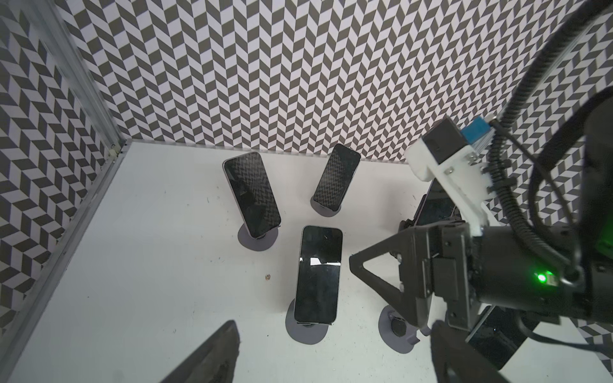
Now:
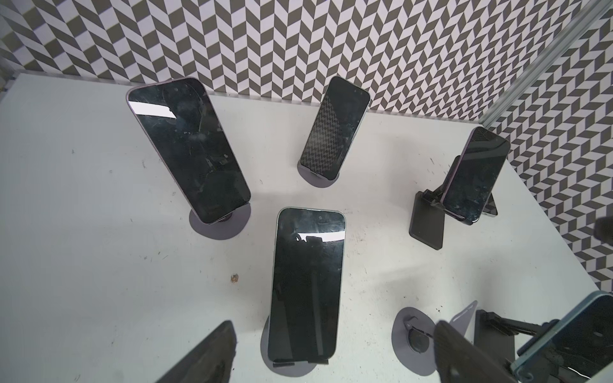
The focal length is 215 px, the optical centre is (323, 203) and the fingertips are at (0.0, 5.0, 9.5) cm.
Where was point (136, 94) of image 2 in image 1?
[228, 163]
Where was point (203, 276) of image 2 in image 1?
[247, 275]
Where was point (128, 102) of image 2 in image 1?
[223, 167]
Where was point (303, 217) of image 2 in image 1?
[316, 234]
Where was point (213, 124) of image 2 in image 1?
[263, 176]
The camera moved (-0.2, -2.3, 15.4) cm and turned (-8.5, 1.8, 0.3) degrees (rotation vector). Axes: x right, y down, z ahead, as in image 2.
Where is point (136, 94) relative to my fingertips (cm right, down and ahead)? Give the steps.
Same point in image 1: (228, 163)
Lens distortion: small
Without the rotation = (228, 163) rotated by (8.5, -1.8, -0.3) degrees = (215, 128)
Disparity in x = 215 - 136 = 79 px
Pixels from centre = 215 - 323 = -108 px
Depth = (focal length · move right - pixels from centre · move ahead) / disparity = (215 · (-0.2) - (-108) · 15.4) / 79 = (-43 - (-1663.2)) / 79 = 1620.2 / 79 = 20.5 cm
Right of the camera ≈ -17.9 cm
Down from the camera ≈ -9.8 cm
From the fingertips = (right, down, depth) - fingertips = (-17.9, -9.8, 20.5) - (0.0, 5.0, 9.5) = (-17.9, -14.8, 11.0) cm
If I closed now, would that point be between the fingertips? no
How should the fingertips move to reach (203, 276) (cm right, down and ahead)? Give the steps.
Same point in image 1: (247, 275)
Lens distortion: small
Without the rotation = (247, 275) rotated by (8.5, -1.8, -0.3) degrees = (243, 242)
Disparity in x = 243 - 203 = 40 px
Pixels from centre = 243 - 323 = -80 px
Depth = (focal length · move right - pixels from centre · move ahead) / disparity = (215 · (-0.2) - (-80) · 15.4) / 40 = (-43 - (-1232)) / 40 = 1189 / 40 = 29.7 cm
Right of the camera ≈ -16.7 cm
Down from the camera ≈ 9.6 cm
From the fingertips = (right, down, depth) - fingertips = (-16.7, 9.6, 29.7) - (0.0, 5.0, 9.5) = (-16.7, 4.6, 20.2) cm
If I closed now, would that point be between the fingertips? no
